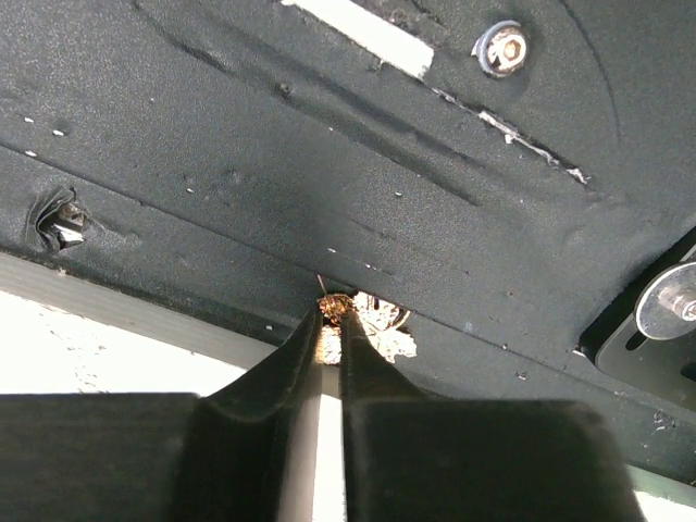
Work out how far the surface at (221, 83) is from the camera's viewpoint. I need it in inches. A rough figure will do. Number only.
4
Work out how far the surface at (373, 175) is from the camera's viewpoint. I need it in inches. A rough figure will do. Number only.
4
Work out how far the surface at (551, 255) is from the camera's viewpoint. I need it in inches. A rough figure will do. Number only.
5
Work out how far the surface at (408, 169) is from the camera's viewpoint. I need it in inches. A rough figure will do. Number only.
4
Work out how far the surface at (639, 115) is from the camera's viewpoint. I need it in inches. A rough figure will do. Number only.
4
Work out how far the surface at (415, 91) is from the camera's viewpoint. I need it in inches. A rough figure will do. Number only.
4
